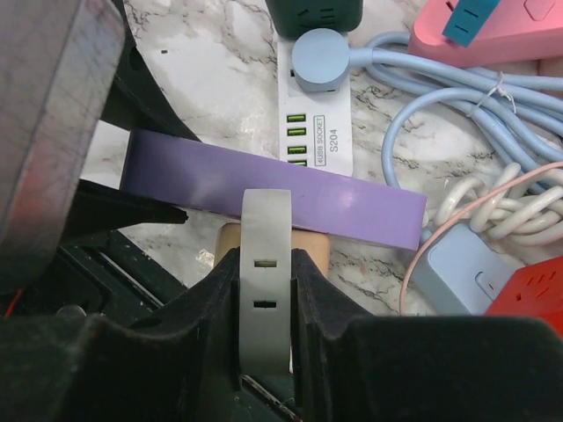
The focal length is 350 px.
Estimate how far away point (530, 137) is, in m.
0.217
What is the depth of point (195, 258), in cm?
26.5
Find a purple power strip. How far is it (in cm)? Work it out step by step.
Pixel: (186, 173)
Opposite edges: (126, 159), (421, 227)
Size in the image = sqrt((421 - 126)**2 + (227 - 159)**2) = 303 px
True size ~ 14.9 cm
Distance from the camera = focal length * true size / size in the image = 350 * 14.9 / 303 = 17.2 cm
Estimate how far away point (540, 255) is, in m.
0.227
